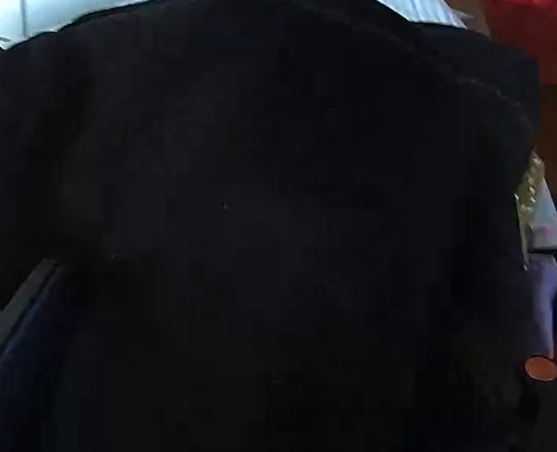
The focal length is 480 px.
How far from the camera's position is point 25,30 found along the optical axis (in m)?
0.883

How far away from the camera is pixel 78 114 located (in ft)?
0.338

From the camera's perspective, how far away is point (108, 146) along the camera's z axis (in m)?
0.106

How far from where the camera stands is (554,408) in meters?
0.068

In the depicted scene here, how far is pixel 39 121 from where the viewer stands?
95 millimetres
